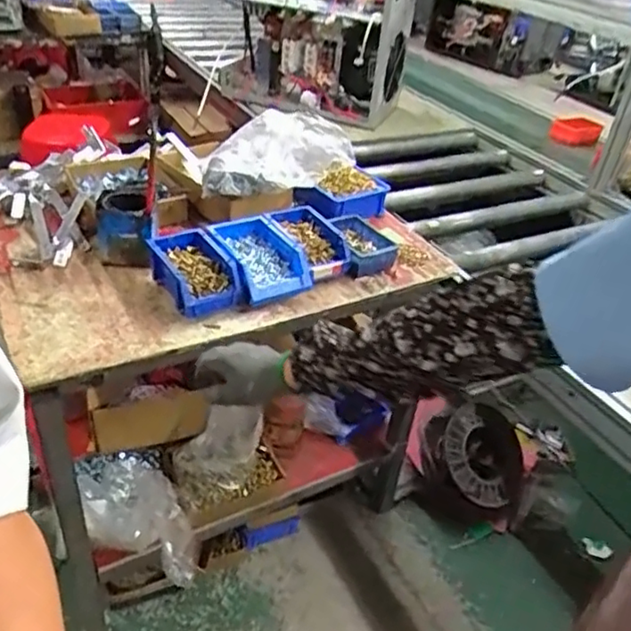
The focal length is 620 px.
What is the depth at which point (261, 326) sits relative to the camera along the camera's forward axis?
1.00m

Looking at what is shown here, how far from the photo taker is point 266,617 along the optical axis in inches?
53.93

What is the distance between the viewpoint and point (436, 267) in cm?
116.2

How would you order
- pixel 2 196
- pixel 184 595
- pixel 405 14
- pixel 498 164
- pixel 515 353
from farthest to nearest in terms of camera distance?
1. pixel 498 164
2. pixel 405 14
3. pixel 184 595
4. pixel 2 196
5. pixel 515 353

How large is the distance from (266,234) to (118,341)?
1.096ft

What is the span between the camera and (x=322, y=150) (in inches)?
49.30

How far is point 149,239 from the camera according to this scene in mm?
1038

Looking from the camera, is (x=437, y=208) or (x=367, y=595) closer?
(x=367, y=595)

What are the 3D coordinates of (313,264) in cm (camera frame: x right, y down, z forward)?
(-0.4, -8.9, 107.9)

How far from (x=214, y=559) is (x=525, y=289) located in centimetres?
118.2

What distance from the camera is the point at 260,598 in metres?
1.39

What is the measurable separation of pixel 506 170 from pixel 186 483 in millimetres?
1250

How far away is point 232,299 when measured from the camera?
982 millimetres

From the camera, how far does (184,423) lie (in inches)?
50.24

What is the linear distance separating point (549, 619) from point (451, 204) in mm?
1002

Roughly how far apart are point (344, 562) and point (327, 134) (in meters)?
0.99

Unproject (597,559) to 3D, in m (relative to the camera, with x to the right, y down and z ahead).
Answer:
(0.737, 0.637, 1.625)

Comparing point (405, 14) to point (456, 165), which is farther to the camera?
point (456, 165)

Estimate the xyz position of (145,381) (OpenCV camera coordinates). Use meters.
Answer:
(-0.365, 0.141, 1.336)

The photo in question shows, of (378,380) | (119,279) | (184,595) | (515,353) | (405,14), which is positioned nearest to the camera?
(515,353)

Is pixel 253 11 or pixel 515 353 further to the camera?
pixel 253 11

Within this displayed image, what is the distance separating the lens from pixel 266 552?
57.50 inches

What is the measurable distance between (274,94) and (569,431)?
4.278 ft
